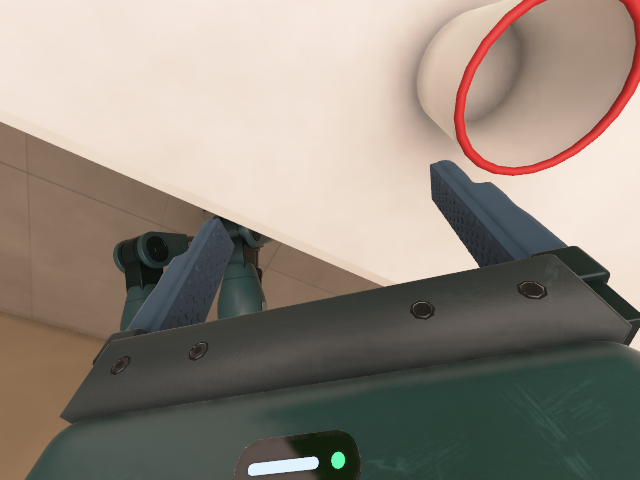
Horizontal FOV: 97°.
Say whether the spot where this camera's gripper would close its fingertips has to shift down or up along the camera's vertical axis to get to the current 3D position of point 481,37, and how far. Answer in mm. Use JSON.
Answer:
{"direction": "up", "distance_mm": 97}

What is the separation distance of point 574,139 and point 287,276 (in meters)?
1.308

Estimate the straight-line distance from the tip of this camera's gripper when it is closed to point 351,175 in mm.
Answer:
175

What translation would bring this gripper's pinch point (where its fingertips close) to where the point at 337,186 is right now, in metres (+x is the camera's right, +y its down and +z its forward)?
(0.018, -0.044, 0.170)

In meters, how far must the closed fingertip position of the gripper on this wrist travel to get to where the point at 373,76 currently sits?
0.176

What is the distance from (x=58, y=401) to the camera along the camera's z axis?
4.671 ft

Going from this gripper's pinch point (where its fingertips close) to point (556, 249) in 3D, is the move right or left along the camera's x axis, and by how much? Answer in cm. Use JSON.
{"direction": "right", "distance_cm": 6.0}

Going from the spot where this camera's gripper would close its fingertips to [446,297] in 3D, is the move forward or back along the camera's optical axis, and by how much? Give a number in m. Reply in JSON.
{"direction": "back", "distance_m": 0.093}

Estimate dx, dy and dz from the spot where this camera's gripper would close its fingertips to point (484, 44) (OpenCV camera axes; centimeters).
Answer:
(8.6, -8.8, 0.1)

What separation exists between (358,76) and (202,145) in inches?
6.61

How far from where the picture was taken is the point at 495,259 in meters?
0.090

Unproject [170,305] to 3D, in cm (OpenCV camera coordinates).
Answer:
(-5.4, 2.4, 10.4)

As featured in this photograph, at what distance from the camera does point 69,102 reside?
270 mm

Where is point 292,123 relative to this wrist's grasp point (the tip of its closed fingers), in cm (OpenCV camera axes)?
(-2.9, -9.8, 13.1)

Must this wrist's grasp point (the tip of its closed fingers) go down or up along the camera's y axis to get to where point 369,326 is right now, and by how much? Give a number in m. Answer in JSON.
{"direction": "down", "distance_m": 0.034}

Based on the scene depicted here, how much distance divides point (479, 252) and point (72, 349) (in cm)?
217.4

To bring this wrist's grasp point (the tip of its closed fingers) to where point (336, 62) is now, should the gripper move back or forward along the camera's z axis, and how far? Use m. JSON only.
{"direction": "forward", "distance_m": 0.101}

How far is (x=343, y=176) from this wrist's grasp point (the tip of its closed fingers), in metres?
0.174

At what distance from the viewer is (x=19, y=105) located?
0.891 ft

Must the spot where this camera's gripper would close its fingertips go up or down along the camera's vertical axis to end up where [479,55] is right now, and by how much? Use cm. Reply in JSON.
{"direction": "up", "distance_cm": 8.4}
